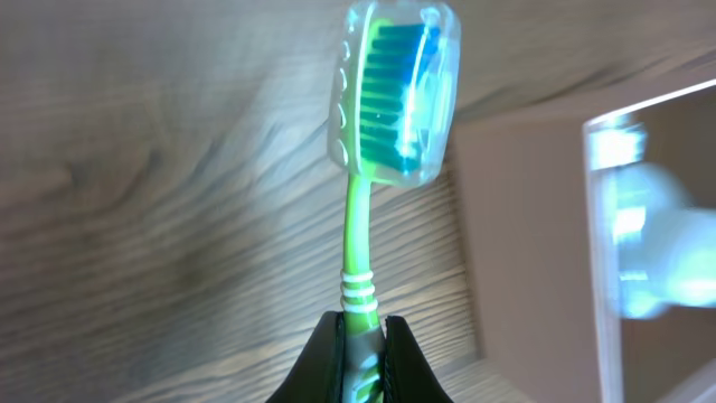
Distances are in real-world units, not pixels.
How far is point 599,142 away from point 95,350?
257 mm

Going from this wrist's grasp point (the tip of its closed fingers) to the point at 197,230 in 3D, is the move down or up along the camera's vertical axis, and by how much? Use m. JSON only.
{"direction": "up", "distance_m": 0.019}

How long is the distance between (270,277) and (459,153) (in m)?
0.140

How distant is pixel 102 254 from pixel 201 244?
4.6 centimetres

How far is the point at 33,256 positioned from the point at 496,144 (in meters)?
0.238

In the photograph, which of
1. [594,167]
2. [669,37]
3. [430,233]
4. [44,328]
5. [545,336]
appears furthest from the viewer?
[669,37]

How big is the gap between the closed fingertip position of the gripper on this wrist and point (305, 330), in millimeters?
140

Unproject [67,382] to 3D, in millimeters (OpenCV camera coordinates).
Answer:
(-146, 90, 180)

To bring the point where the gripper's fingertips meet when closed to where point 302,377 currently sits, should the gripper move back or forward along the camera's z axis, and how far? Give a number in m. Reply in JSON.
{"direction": "back", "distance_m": 0.034}

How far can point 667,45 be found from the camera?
1.017 ft

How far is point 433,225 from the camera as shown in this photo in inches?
9.78

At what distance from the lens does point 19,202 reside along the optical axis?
16.3 centimetres

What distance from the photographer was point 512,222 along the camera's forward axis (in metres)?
0.207

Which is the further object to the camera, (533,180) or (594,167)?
(533,180)

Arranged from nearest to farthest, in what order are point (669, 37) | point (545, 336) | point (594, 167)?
point (594, 167)
point (545, 336)
point (669, 37)

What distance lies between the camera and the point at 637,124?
0.300 metres

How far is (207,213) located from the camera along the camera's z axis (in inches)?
7.62

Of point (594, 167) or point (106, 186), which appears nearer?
point (594, 167)

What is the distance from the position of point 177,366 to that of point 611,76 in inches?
14.63

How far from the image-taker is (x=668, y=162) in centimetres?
28.7

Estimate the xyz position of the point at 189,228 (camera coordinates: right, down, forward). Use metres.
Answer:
(-0.090, 0.014, 0.191)

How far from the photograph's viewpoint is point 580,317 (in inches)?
7.10

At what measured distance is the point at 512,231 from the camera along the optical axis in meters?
0.209

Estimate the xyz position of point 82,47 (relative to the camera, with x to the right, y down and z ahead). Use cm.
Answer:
(-12.6, -7.1, 16.4)

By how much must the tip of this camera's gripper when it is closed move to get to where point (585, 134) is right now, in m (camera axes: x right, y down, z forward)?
(0.096, -0.062, 0.056)

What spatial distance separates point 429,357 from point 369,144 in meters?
0.231
